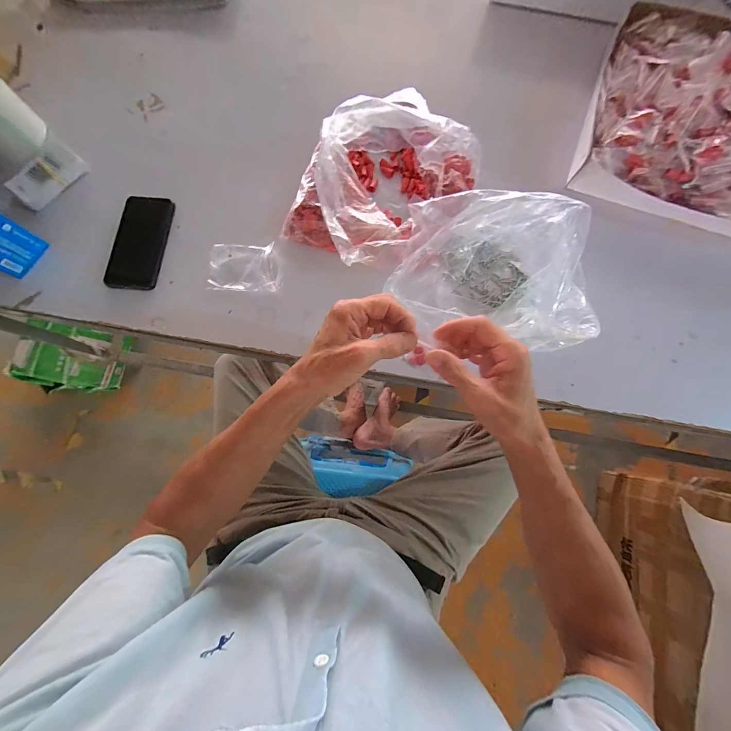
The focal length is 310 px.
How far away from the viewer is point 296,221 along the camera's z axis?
483mm

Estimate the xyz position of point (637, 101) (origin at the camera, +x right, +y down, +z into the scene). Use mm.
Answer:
(416, -404, 478)

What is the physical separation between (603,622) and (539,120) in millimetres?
910

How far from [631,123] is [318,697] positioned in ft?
2.447

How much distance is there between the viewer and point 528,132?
72.2cm

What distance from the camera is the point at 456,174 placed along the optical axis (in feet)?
1.606

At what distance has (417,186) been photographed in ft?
1.654

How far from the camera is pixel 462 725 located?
230 millimetres

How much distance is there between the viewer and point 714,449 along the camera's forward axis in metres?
1.141

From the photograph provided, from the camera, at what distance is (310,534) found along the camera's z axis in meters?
0.410

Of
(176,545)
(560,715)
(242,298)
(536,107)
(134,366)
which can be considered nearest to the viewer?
(560,715)

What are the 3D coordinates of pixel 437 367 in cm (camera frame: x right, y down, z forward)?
(6.8, 0.2, 29.2)

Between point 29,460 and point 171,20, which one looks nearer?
point 171,20

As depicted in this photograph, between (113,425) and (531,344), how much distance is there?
62.56 inches

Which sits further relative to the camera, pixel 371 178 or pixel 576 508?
pixel 371 178

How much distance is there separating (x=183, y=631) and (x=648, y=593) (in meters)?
1.146

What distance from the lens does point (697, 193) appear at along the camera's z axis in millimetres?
445

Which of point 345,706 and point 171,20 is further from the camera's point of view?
point 171,20

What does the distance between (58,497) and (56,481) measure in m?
0.076

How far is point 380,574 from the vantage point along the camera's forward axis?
37.1 cm

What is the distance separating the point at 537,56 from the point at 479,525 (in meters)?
0.960

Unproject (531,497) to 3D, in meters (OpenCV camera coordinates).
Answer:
(0.166, 0.132, 0.313)

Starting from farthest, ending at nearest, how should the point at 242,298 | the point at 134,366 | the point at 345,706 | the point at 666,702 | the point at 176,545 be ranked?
the point at 134,366 > the point at 666,702 > the point at 242,298 > the point at 176,545 > the point at 345,706
